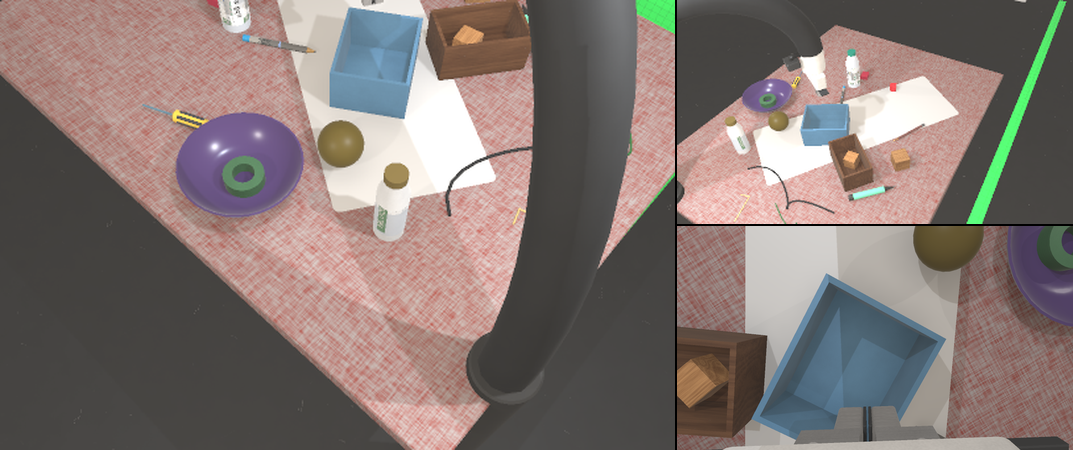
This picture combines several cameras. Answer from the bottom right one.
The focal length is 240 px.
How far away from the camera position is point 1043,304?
0.864 feet

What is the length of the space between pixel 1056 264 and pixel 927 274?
13.9 cm

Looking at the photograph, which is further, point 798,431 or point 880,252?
point 880,252

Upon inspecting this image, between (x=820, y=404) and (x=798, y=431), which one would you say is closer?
(x=798, y=431)

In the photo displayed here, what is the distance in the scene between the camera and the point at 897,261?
0.272 meters

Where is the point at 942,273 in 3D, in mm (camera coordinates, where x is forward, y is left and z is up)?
(276, -76, 74)

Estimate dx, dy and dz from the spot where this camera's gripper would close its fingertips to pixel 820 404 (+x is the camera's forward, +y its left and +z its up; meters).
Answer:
(0.157, 0.059, -0.036)

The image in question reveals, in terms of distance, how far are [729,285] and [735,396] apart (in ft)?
0.415

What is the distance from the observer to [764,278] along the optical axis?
0.267 meters

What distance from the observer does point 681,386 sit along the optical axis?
237mm

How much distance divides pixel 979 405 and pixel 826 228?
0.273m

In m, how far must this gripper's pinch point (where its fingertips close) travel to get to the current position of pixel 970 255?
0.178

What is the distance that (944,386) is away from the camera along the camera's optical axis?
0.953 ft

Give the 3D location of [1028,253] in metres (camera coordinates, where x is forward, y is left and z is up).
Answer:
(0.275, -0.174, 0.096)

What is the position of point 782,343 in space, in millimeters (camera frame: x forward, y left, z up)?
(276, 105, -6)

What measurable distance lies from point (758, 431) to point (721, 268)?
190 mm

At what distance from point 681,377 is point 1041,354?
395 mm

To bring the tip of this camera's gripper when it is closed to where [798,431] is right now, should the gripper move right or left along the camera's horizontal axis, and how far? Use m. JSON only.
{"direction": "left", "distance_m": 0.064}

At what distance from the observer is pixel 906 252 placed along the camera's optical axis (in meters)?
0.272

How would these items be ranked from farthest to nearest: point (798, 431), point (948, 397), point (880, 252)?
point (948, 397) → point (880, 252) → point (798, 431)

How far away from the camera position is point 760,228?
26.2cm

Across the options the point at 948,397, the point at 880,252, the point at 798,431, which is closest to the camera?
the point at 798,431

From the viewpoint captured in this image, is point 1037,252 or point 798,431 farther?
point 1037,252

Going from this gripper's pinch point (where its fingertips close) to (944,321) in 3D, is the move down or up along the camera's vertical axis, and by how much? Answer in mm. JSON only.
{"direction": "up", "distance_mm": 61}

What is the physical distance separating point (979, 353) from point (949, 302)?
0.236 feet

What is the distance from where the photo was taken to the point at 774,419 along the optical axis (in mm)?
215

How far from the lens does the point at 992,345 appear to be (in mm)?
288
